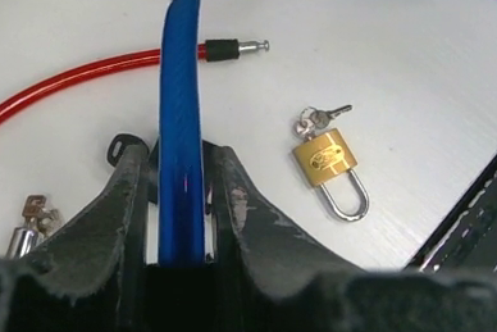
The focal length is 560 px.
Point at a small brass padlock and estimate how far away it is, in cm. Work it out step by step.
Pixel: (324, 157)
Opposite edges: (318, 111), (339, 218)
Span in pixels = sqrt((339 - 318)^2 + (218 - 111)^2) = 109 px
Actual span: about 7.9 cm
Depth = focal length * actual span / span in pixels = 560 * 7.9 / 109 = 40.6 cm
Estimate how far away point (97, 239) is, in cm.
8.4
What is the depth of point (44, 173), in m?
0.406
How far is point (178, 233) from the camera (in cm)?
11.9
